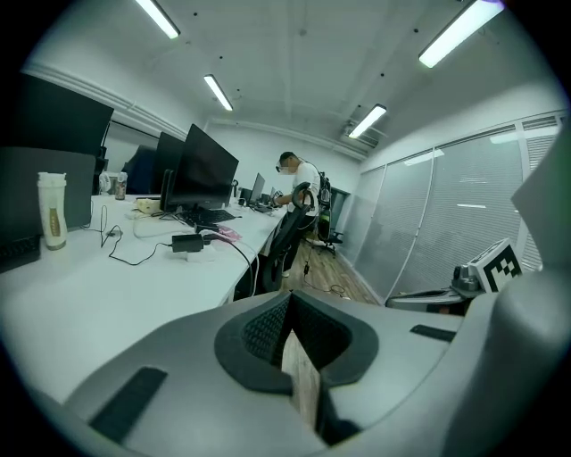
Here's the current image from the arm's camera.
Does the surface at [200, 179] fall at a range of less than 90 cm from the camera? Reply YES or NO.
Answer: YES.
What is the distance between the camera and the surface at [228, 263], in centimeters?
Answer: Somewhere near 41.3 cm.
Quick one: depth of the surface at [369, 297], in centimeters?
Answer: 176.4 cm, roughly.
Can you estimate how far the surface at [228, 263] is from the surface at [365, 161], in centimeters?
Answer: Around 415.6 cm.
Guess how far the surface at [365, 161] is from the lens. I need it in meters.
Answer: It's 3.247 m away.
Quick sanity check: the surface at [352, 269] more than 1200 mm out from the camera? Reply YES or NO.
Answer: YES.
